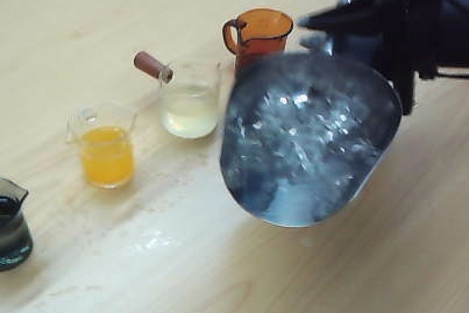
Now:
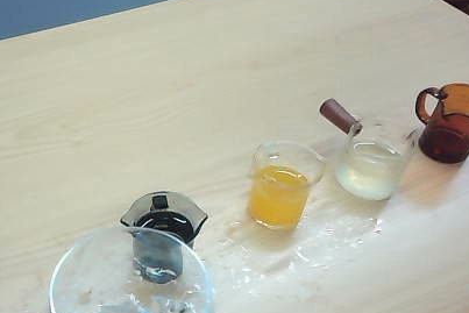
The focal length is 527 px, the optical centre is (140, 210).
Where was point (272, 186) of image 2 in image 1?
[93, 147]
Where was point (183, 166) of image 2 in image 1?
[16, 149]
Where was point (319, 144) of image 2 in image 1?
[145, 97]
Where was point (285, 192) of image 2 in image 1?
[108, 150]
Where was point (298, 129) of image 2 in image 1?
[124, 87]
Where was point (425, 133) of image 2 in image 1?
[236, 62]
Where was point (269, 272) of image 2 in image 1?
[111, 229]
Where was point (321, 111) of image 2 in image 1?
[136, 64]
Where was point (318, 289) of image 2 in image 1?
[157, 232]
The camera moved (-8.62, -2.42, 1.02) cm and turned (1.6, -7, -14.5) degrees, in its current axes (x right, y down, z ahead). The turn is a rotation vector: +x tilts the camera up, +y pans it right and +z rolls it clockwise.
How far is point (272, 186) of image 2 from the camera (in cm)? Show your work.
Same point in image 1: (93, 147)
Lens distortion: small
Without the rotation = (93, 147) rotated by (-1.6, 7, 14.5) degrees = (172, 160)
Parallax in x = 172 - 272 = -100 px
Pixels from centre = 172 - 140 = 32 px
Depth = (focal length * move right - pixels from centre * move ahead) / parallax = (527 * (-8.62) - 32 * 1.02) / (-100) = (-4542.74 - 32.64) / (-100) = -4575.38 / (-100) = 45.8 cm
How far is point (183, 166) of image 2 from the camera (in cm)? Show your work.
Same point in image 1: (16, 149)
Lens distortion: small
Without the rotation = (16, 149) rotated by (-1.6, 7, 14.5) degrees = (99, 144)
Parallax in x = 99 - 183 = -84 px
Pixels from centre = 99 - 140 = -41 px
Depth = (focal length * move right - pixels from centre * move ahead) / parallax = (527 * (-8.62) - (-41) * 1.02) / (-84) = (-4542.74 - (-41.82)) / (-84) = -4500.92 / (-84) = 53.6 cm
